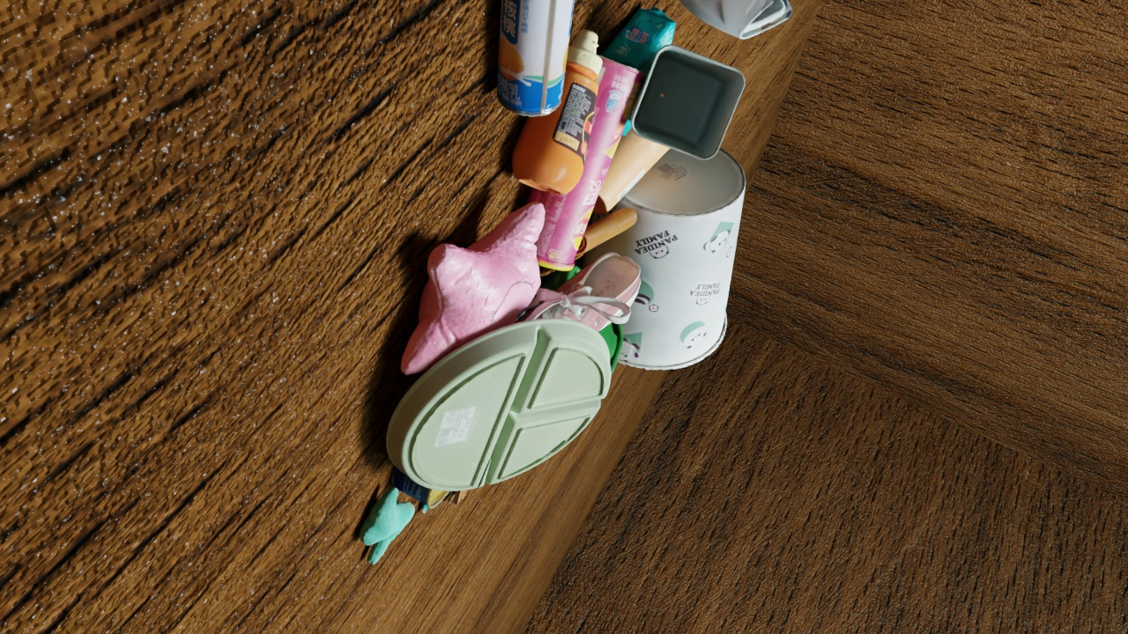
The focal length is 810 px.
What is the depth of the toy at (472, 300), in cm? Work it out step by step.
Edges: (540, 204), (405, 374)
Real size ≈ 19.7 cm
Size in the image = √((540 - 405)² + (374 - 204)²) = 217 px
Depth = focal length · real size / size in the image = 810 · 19.7 / 217 = 73.5 cm
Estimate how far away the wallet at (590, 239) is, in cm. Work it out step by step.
Edges: (540, 275), (633, 209)
Real size ≈ 13.3 cm
Size in the image = √((633 - 540)² + (275 - 209)²) = 114 px
Depth = focal length · real size / size in the image = 810 · 13.3 / 114 = 94.5 cm
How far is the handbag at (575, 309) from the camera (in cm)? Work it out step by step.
Edges: (522, 313), (616, 363)
Real size ≈ 12.7 cm
Size in the image = √((616 - 522)² + (363 - 313)²) = 106 px
Depth = focal length · real size / size in the image = 810 · 12.7 / 106 = 97.0 cm
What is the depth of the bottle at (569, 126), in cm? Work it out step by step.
Edges: (581, 29), (549, 192)
Real size ≈ 15.2 cm
Size in the image = √((581 - 549)² + (192 - 29)²) = 166 px
Depth = focal length · real size / size in the image = 810 · 15.2 / 166 = 74.2 cm
